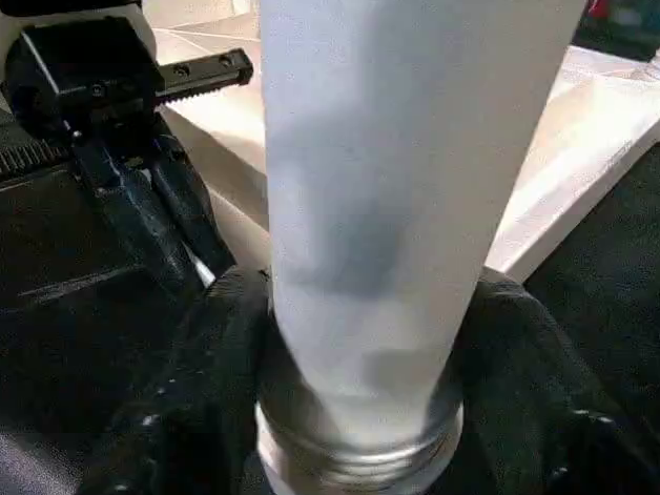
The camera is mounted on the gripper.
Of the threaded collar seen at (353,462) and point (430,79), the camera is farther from the threaded collar seen at (353,462).
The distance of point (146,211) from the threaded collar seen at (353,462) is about 0.15 meters.
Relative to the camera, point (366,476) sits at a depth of 0.09 meters.
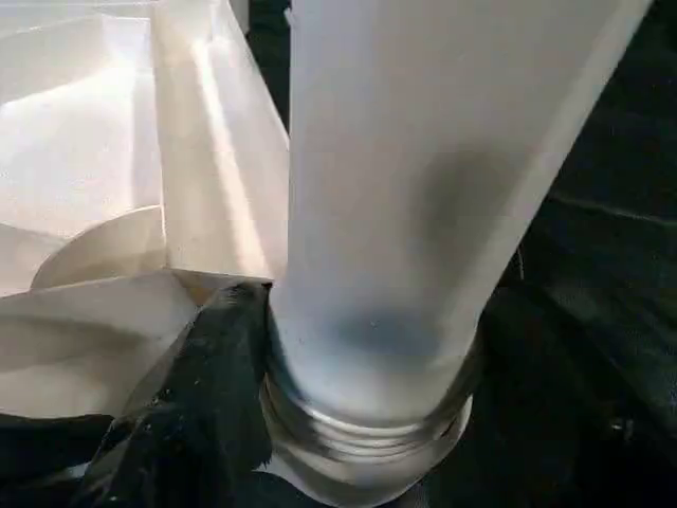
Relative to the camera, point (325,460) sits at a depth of 0.09 meters.
